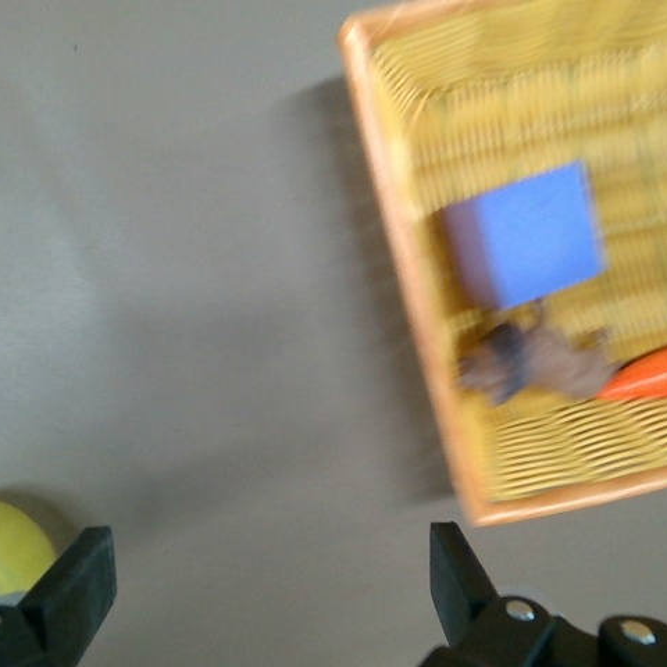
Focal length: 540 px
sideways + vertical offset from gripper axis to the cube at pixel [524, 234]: 12.5 cm right; 9.9 cm up
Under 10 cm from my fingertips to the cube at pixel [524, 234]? no
